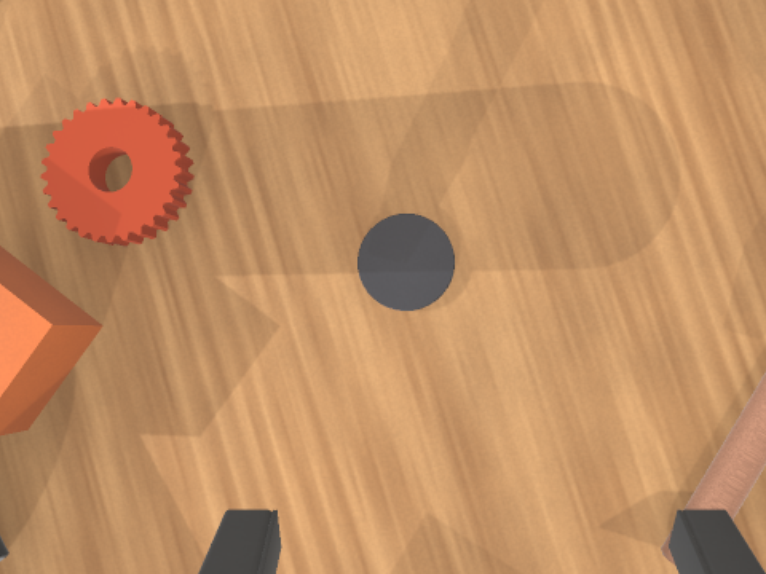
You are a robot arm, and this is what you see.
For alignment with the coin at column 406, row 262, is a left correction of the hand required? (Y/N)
Y.
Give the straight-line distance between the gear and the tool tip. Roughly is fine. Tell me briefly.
It's 13 centimeters.
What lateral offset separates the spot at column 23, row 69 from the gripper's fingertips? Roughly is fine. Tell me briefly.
12 centimeters to the left to line up with the spot at column 23, row 69.
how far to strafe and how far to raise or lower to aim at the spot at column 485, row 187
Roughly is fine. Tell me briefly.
Adjust 1 centimeter to the right and 5 centimeters up.
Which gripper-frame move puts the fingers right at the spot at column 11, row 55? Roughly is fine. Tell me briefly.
12 centimeters to the left, 7 centimeters up and 10 centimeters forward in the hand's frame.
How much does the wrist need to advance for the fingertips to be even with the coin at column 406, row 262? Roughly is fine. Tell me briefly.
5 centimeters ahead.
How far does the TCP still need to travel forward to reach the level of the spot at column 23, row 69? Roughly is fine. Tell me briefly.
Something like 9 centimeters.
